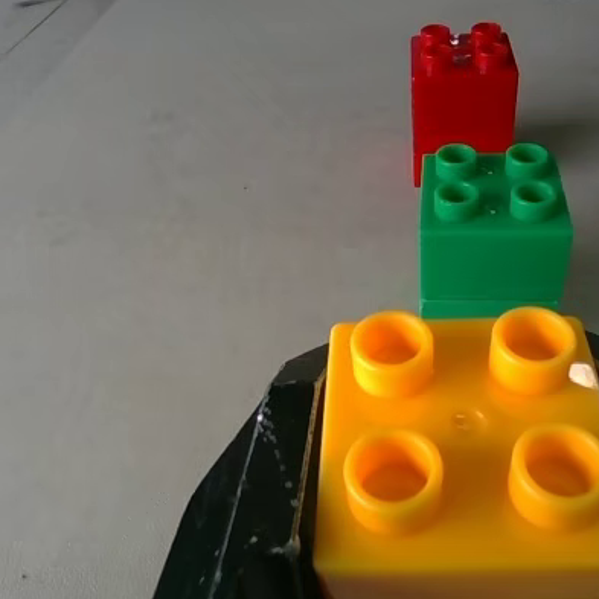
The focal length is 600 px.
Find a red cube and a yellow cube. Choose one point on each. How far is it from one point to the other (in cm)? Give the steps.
Red cube: pixel (465, 84), depth ~ 16.6 cm
Yellow cube: pixel (474, 482), depth ~ 6.4 cm
Offset in the image plane ~ 8.4 cm
Depth offset = 16.6 - 6.4 = 10.2 cm
Straight-line distance = sqrt(offset in the image plane**2 + depth offset**2) = sqrt(8.4**2 + 10.2**2) = 13.2 cm
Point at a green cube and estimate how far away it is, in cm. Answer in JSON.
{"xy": [496, 230], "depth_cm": 11.9}
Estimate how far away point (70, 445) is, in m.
0.13
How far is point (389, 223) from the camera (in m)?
0.18
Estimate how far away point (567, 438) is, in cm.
6.2
